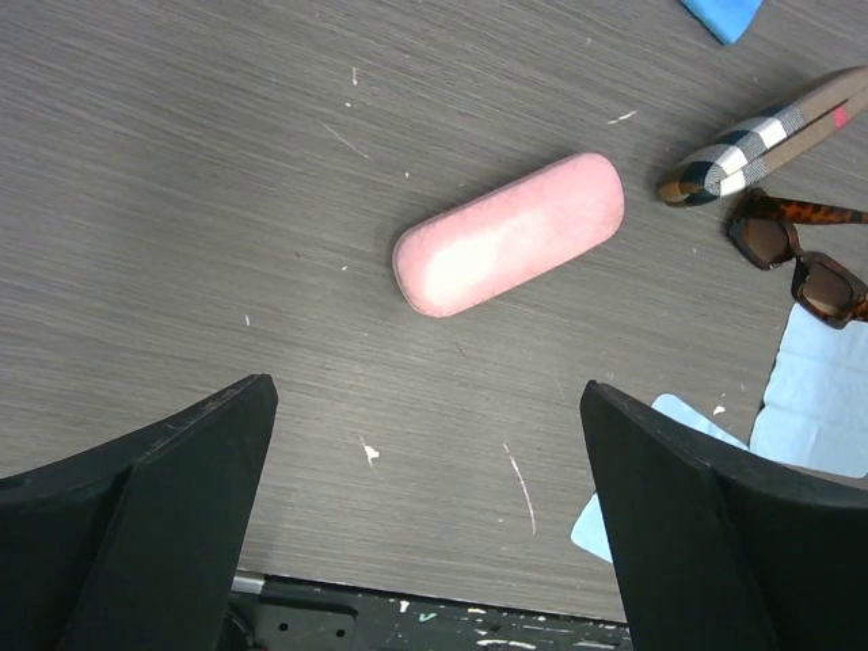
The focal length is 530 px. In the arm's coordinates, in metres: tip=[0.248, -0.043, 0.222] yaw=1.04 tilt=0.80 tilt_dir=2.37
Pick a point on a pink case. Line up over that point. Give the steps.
Pink case: at (495, 243)
Where the gripper would land: (356, 318)
Gap right in the picture ≈ 0.081 m
Gap up in the picture ≈ 0.048 m
Picture right, in the arm's axes = (cos(yaw), sin(yaw)) = (cos(1.04), sin(1.04)) = (0.506, 0.862)
Picture up, in the arm's axes = (-sin(yaw), cos(yaw)) = (-0.862, 0.506)
Move = gap right * picture right + gap up * picture up = 0.081 * (0.506, 0.862) + 0.048 * (-0.862, 0.506) = (0.000, 0.094) m
Target = tip + move = (0.248, -0.043) + (0.000, 0.094) = (0.248, 0.051) m
Distance to move = sqrt(0.000^2 + 0.094^2) = 0.094 m
Already lined up (within 0.02 m)? 0.094 >= 0.02, so no
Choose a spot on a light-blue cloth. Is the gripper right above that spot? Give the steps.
Light-blue cloth: at (727, 19)
Where the gripper would land: (356, 318)
Gap right in the picture ≈ 0.257 m
Gap up in the picture ≈ 0.209 m
Picture right, in the arm's axes = (cos(yaw), sin(yaw)) = (cos(1.04), sin(1.04)) = (0.506, 0.862)
Picture up, in the arm's axes = (-sin(yaw), cos(yaw)) = (-0.862, 0.506)
Move = gap right * picture right + gap up * picture up = 0.257 * (0.506, 0.862) + 0.209 * (-0.862, 0.506) = (-0.050, 0.327) m
Target = tip + move = (0.248, -0.043) + (-0.050, 0.327) = (0.198, 0.284) m
Distance to move = sqrt((-0.050)^2 + 0.327^2) = 0.331 m
Lined up (within 0.02 m)? 0.331 >= 0.02, so no
